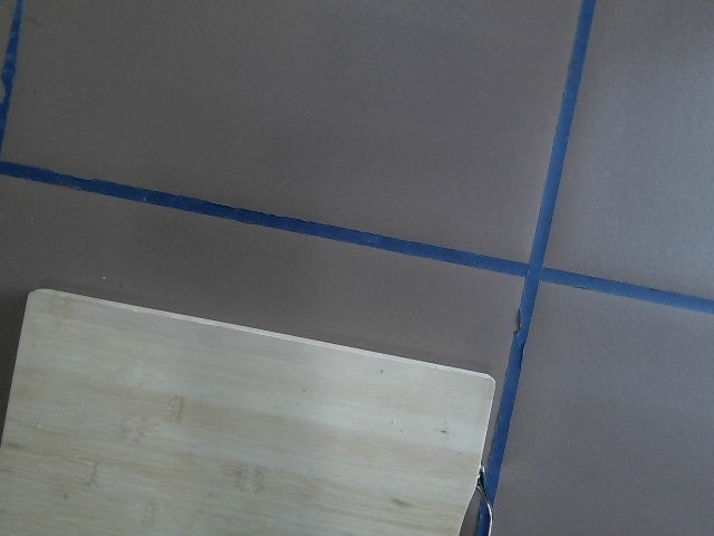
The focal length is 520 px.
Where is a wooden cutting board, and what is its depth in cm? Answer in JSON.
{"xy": [154, 421], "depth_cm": 36.3}
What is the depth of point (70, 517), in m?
0.36
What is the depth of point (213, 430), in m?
0.36
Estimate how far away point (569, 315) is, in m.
0.38
